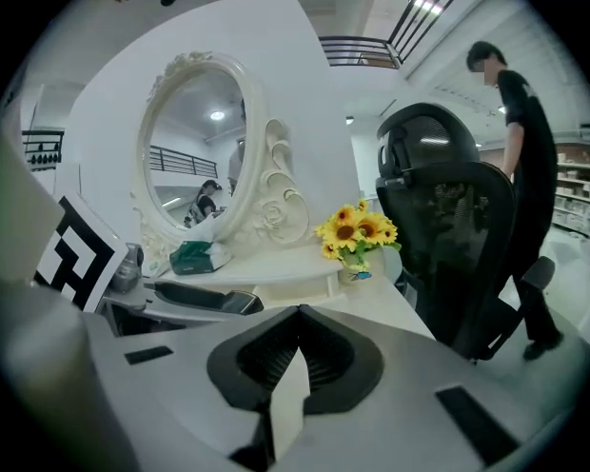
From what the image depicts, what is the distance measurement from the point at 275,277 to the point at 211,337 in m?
0.195

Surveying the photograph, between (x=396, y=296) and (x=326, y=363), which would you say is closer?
(x=326, y=363)

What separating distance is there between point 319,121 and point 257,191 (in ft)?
0.827

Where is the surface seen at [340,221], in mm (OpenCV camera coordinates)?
(86, -28, 267)

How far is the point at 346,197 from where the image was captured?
0.371m

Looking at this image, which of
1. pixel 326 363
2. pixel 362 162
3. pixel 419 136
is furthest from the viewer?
pixel 362 162

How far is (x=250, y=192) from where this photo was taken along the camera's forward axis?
33.7 centimetres

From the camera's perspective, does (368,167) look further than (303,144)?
Yes

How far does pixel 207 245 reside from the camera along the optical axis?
12.97 inches

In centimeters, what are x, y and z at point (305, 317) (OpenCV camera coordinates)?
(0.7, 5.6, 9.1)

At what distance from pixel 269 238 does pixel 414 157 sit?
16.59 inches

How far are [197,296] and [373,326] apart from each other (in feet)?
0.644

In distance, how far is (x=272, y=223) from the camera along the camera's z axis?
0.342 meters

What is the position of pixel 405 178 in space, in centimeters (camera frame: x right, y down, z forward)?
(26.3, -13.8, 27.7)

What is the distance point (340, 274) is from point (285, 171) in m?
0.260

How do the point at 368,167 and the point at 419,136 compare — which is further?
the point at 368,167

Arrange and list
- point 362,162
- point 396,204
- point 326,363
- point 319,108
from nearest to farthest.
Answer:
1. point 326,363
2. point 319,108
3. point 396,204
4. point 362,162

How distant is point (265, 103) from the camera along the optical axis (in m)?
0.283

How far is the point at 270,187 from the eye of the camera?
13.33 inches

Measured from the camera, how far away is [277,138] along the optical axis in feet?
1.019

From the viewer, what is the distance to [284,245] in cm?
37.4

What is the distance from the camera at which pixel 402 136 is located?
266 mm

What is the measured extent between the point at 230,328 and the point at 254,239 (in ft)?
1.057
